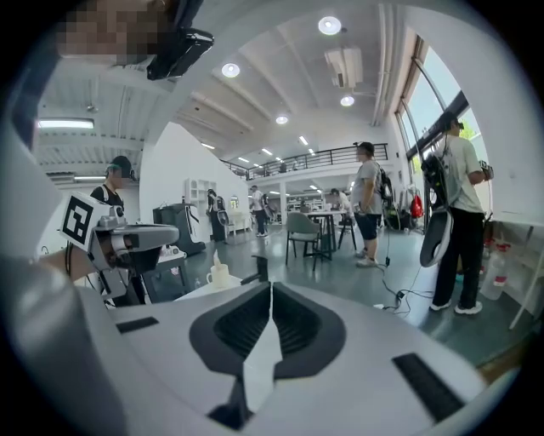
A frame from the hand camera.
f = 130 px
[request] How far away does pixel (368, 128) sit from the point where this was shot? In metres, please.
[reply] approximately 4.615 metres
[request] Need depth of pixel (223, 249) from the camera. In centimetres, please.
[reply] approximately 281.1 centimetres
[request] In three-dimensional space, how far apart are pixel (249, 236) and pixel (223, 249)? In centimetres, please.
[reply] approximately 153.5 centimetres
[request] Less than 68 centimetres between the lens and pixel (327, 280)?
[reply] nope
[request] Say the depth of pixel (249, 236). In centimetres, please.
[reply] approximately 430.2 centimetres
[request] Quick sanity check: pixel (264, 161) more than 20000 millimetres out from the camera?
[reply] nope
